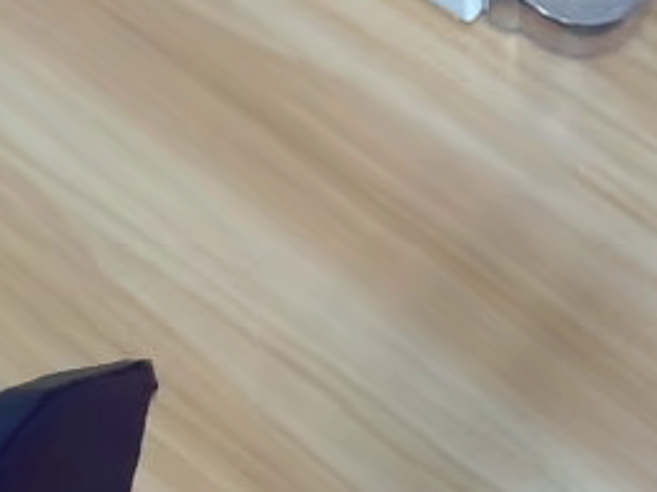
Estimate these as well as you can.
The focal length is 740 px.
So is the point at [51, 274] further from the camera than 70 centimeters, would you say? No.
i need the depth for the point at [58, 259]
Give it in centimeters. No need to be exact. About 39 centimeters from the camera.
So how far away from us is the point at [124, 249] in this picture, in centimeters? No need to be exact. The camera is 38 centimeters from the point at [124, 249].
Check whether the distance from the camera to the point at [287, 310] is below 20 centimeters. No.
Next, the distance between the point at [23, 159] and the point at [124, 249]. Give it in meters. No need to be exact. Around 0.07 meters.
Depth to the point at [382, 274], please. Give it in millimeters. I'd estimate 350 millimeters.
